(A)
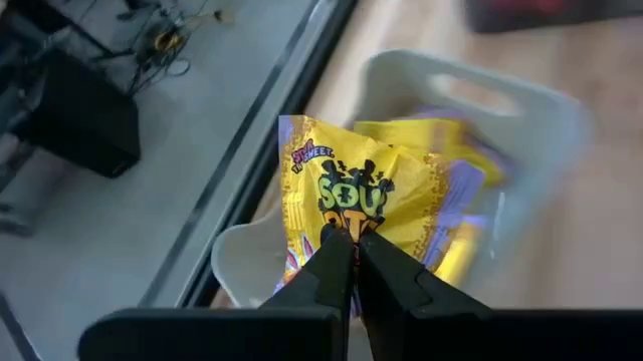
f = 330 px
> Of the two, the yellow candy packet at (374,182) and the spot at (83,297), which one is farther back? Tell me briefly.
The spot at (83,297), I'd say.
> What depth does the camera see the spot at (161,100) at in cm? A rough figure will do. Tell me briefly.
I'd say 232 cm.
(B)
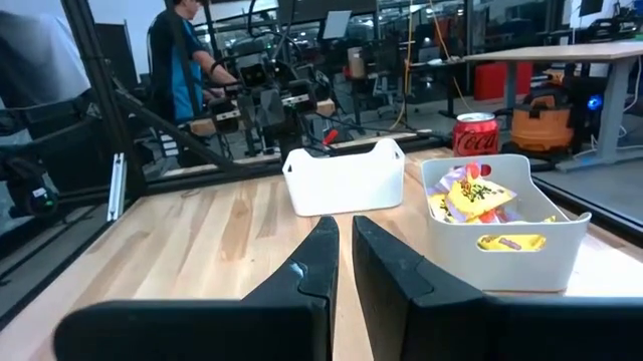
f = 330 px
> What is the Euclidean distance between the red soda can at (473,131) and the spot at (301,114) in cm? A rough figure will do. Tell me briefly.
Just about 29 cm.
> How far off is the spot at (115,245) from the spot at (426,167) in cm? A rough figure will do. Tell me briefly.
Around 51 cm, point to point.
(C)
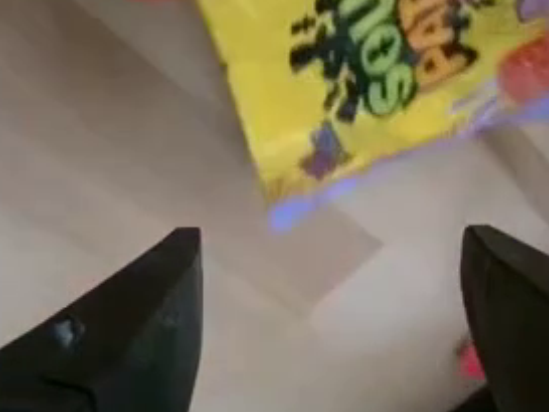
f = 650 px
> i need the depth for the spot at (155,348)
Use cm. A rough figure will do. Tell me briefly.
Roughly 8 cm.
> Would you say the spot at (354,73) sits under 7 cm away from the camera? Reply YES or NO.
NO
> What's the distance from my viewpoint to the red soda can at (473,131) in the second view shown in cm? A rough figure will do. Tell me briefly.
About 49 cm.
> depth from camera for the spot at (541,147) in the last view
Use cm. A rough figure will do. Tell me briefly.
It's roughly 16 cm from the lens.
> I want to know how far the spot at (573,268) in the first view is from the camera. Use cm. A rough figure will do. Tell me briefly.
19 cm, roughly.
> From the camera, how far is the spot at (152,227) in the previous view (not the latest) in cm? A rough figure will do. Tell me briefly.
It's roughly 58 cm from the lens.
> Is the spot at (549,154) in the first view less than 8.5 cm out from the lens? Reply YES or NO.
NO
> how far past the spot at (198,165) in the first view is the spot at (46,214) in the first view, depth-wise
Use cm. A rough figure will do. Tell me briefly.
Approximately 49 cm.
